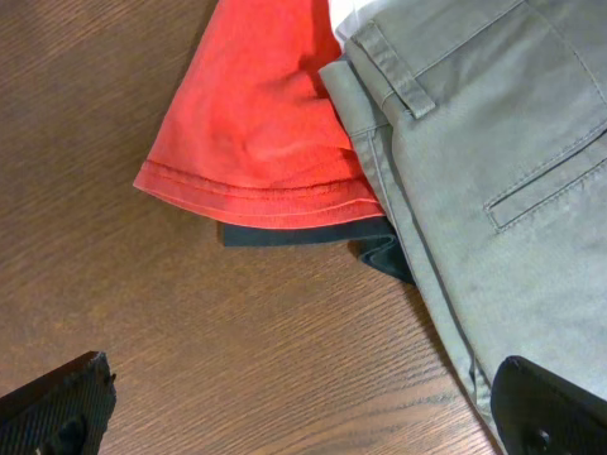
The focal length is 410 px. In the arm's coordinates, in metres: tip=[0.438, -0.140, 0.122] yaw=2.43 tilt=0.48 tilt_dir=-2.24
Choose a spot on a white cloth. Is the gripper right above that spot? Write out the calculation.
White cloth: at (344, 25)
Going straight down, the gripper lands at: (307, 300)
Offset right in the picture: about 0.018 m
Offset up in the picture: about 0.138 m
Picture right, in the arm's axes = (cos(yaw), sin(yaw)) = (cos(2.43), sin(2.43)) = (-0.757, 0.653)
Picture up, in the arm's axes = (-sin(yaw), cos(yaw)) = (-0.653, -0.757)
Move = offset right * picture right + offset up * picture up = 0.018 * (-0.757, 0.653) + 0.138 * (-0.653, -0.757) = (-0.104, -0.093) m
Target = tip + move = (0.438, -0.140) + (-0.104, -0.093) = (0.334, -0.233) m
Length of the move = sqrt((-0.104)^2 + (-0.093)^2) = 0.140 m
Lined up (within 0.02 m)? 0.140 >= 0.02, so no
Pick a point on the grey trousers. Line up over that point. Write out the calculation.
Grey trousers: at (524, 106)
Going straight down, the gripper lands at: (307, 300)
Offset right in the picture: about 0.098 m
Offset up in the picture: about 0.094 m
Picture right, in the arm's axes = (cos(yaw), sin(yaw)) = (cos(2.43), sin(2.43)) = (-0.757, 0.653)
Picture up, in the arm's axes = (-sin(yaw), cos(yaw)) = (-0.653, -0.757)
Move = offset right * picture right + offset up * picture up = 0.098 * (-0.757, 0.653) + 0.094 * (-0.653, -0.757) = (-0.136, -0.007) m
Target = tip + move = (0.438, -0.140) + (-0.136, -0.007) = (0.302, -0.147) m
Length of the move = sqrt((-0.136)^2 + (-0.007)^2) = 0.136 m
Lined up before moving (within 0.02 m)? 0.136 >= 0.02, so no
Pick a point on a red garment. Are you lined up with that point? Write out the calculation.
Red garment: at (251, 163)
Going straight down, the gripper lands at: (307, 300)
Offset right in the picture: about -0.030 m
Offset up in the picture: about 0.073 m
Picture right, in the arm's axes = (cos(yaw), sin(yaw)) = (cos(2.43), sin(2.43)) = (-0.757, 0.653)
Picture up, in the arm's axes = (-sin(yaw), cos(yaw)) = (-0.653, -0.757)
Move = offset right * picture right + offset up * picture up = -0.030 * (-0.757, 0.653) + 0.073 * (-0.653, -0.757) = (-0.025, -0.075) m
Target = tip + move = (0.438, -0.140) + (-0.025, -0.075) = (0.413, -0.215) m
Length of the move = sqrt((-0.025)^2 + (-0.075)^2) = 0.079 m
Lined up (within 0.02 m)? 0.079 >= 0.02, so no
